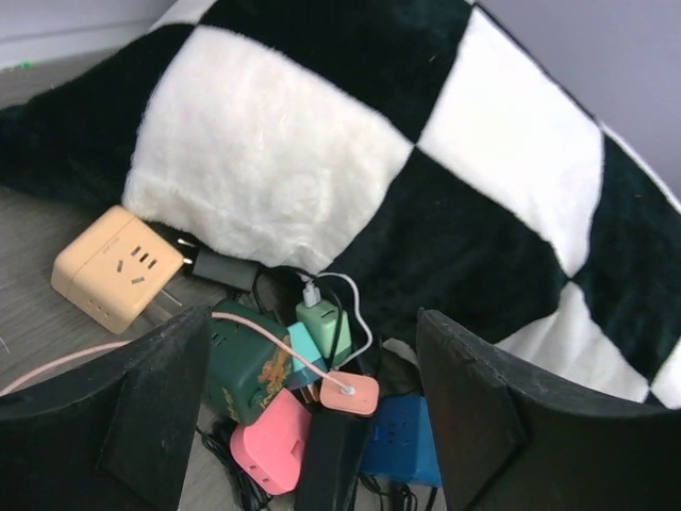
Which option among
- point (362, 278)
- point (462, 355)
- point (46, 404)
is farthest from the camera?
point (362, 278)

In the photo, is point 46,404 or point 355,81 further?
point 355,81

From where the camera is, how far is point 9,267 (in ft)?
0.945

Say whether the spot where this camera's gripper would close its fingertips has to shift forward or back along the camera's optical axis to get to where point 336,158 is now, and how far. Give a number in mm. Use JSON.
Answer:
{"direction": "forward", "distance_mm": 128}

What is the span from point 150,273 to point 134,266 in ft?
0.034

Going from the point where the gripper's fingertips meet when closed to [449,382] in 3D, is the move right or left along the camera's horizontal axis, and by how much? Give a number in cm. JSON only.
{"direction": "right", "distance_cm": 3.5}

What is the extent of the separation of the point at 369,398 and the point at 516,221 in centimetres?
16.2

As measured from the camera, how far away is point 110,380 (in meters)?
0.080

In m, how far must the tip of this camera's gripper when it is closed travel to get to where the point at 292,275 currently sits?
0.222

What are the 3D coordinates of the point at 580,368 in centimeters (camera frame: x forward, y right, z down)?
(35.6, 18.2, 8.6)

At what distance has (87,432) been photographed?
0.220ft

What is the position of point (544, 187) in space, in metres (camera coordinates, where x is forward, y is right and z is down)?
(0.316, 0.137, -0.046)

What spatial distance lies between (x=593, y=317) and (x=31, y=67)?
1.520 feet

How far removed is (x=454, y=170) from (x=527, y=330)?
13.3cm

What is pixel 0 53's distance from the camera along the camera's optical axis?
13.12 inches

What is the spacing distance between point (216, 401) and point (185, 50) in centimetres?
21.8

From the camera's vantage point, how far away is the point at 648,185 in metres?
0.398

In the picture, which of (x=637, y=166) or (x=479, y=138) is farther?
(x=637, y=166)

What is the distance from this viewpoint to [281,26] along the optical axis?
0.269 m

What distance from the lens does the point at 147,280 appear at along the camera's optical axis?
28.0 cm

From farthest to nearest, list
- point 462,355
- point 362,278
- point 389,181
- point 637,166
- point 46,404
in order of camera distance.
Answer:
point 637,166, point 362,278, point 389,181, point 462,355, point 46,404

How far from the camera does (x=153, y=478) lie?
9.4 cm

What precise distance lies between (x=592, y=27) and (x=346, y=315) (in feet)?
1.411

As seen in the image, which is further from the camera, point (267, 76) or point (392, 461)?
point (392, 461)

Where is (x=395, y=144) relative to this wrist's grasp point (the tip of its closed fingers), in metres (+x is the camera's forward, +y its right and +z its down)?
(0.131, 0.042, -0.086)

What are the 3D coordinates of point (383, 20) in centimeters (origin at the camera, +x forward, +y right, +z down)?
(29.7, 2.7, -15.1)

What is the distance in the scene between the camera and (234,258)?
0.349 meters
